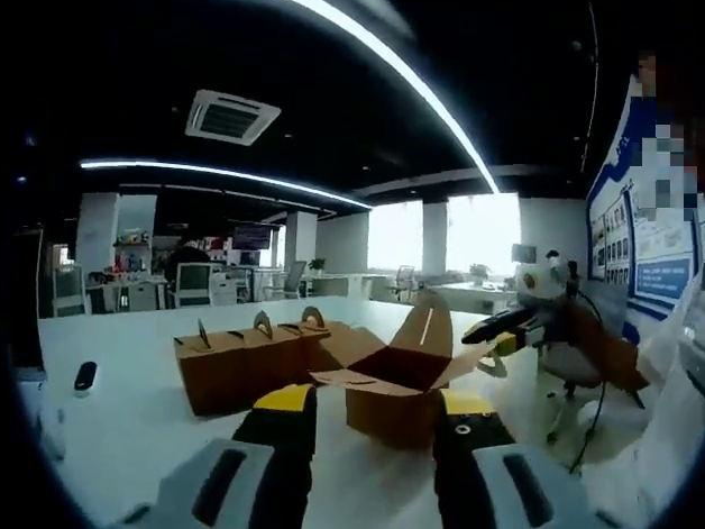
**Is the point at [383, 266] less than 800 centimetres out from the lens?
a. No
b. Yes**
b. Yes

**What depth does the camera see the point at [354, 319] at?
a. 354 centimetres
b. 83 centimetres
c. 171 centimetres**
b. 83 centimetres

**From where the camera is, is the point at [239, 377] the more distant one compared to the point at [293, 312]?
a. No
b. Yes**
a. No

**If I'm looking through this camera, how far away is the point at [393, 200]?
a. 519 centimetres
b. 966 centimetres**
a. 519 centimetres

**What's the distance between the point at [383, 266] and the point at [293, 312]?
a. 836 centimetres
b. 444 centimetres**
b. 444 centimetres

